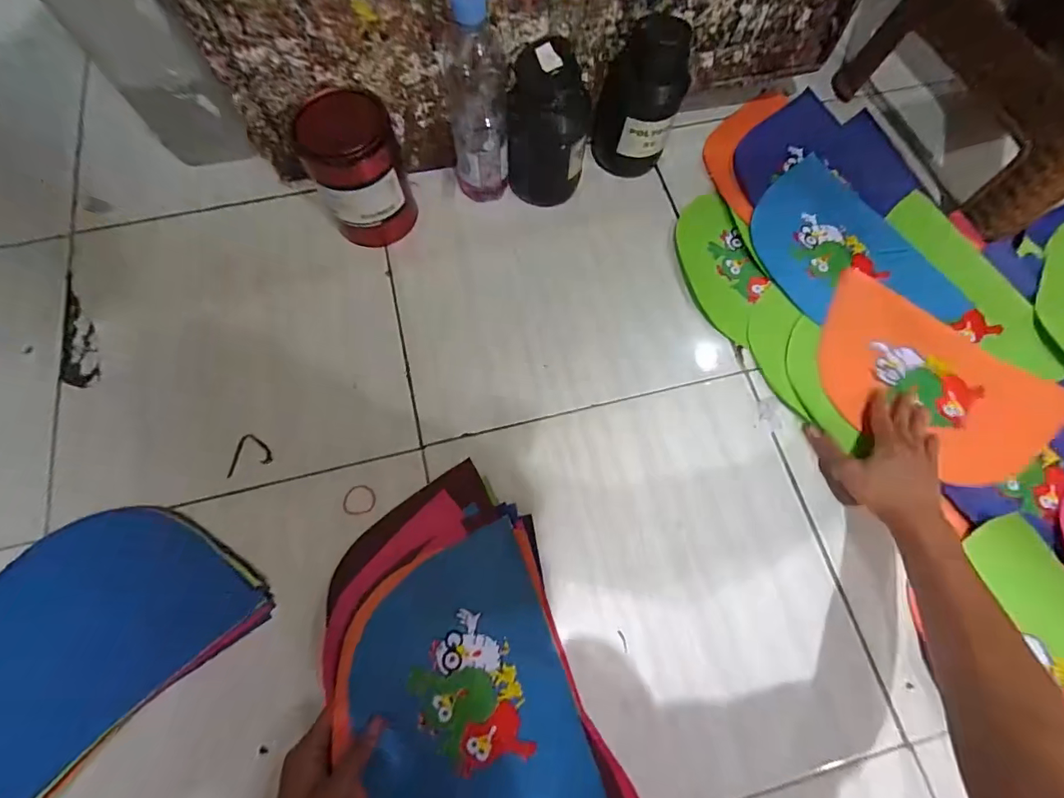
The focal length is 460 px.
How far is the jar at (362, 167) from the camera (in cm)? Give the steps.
Opposite edges: (325, 90), (395, 243)
Actual span ≈ 20.3 cm
Span in the image = √((395 - 325)² + (243 - 90)²) = 168 px
Distance from the camera = focal length × actual span / span in the image = 460 × 20.3 / 168 = 55.6 cm
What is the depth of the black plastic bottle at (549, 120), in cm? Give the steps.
Opposite edges: (549, 36), (549, 207)
Actual span ≈ 21.2 cm
Span in the image = 207 - 36 = 171 px
Distance from the camera = focal length × actual span / span in the image = 460 × 21.2 / 171 = 57.0 cm
